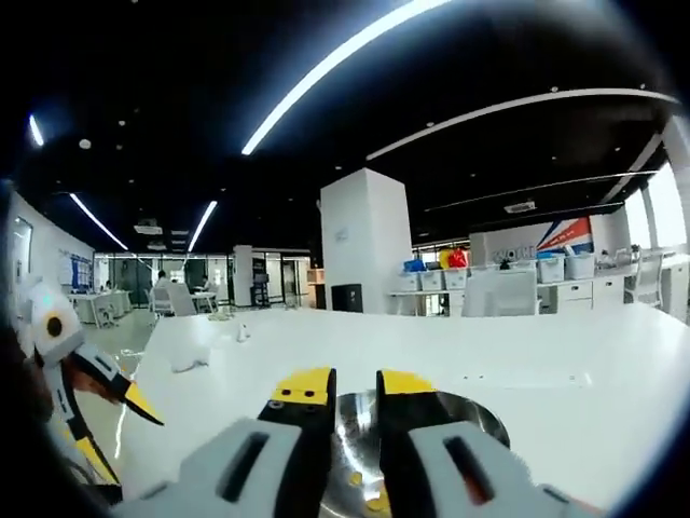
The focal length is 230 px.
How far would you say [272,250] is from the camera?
5.827 meters

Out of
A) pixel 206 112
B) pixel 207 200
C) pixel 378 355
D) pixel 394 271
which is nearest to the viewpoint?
pixel 378 355

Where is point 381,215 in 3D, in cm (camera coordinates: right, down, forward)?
(36.9, -65.0, 325.9)

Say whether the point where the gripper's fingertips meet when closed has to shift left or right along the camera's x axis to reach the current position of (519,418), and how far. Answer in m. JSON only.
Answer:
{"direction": "right", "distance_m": 0.228}

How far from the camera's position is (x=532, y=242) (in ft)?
19.882

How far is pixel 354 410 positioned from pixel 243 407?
25.1cm

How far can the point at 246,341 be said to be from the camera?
30.40 inches

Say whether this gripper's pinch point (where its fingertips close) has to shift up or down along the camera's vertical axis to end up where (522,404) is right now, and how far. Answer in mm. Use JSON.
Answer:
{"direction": "down", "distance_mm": 176}

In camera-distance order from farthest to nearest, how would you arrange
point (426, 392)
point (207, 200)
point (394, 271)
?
point (207, 200), point (394, 271), point (426, 392)

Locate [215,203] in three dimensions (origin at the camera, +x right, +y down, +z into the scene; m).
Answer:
(-2.836, -1.139, 3.851)

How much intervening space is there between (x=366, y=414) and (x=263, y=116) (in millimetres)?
2779

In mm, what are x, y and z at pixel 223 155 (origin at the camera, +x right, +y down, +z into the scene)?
(-1875, -1476, 2586)

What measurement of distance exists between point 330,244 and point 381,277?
3.477 ft

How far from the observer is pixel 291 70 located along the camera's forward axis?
1489 millimetres

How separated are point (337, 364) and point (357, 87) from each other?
239.7 centimetres

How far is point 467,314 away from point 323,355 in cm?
93.7

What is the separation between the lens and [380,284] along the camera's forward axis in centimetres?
299.9

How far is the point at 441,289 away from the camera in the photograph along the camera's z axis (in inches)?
94.93

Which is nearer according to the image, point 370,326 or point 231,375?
point 231,375

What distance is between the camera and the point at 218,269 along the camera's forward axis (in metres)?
6.013

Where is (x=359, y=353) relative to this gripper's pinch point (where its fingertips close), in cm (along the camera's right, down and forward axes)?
(0.0, 22.4, 51.1)

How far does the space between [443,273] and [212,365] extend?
7.718 ft

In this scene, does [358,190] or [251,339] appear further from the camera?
[358,190]

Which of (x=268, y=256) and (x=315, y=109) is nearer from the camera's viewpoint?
(x=315, y=109)

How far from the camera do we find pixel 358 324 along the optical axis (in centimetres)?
106.0

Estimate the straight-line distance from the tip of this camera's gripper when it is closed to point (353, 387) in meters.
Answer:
0.357

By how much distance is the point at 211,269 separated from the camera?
19.336ft
